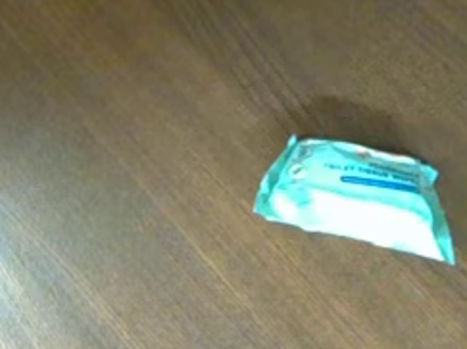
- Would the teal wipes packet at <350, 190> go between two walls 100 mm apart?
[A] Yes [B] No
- A
